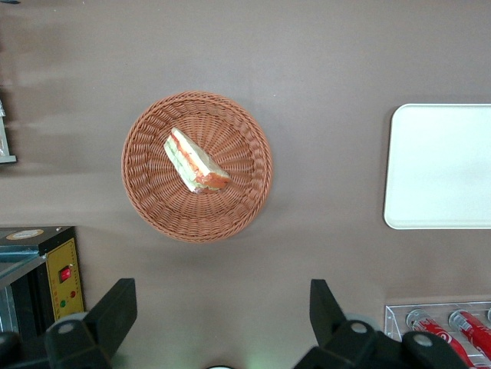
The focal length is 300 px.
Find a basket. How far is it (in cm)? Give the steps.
Pixel: (146, 170)
Edge pixels: (121, 167), (272, 167)
Apparent size = 272 - 121 = 151 px
True size ≈ 29.3 cm
Depth = focal length · true size / apparent size = 300 · 29.3 / 151 = 58.2 cm
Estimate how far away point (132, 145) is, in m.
0.572
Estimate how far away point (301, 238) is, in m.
0.660
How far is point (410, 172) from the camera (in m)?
0.630
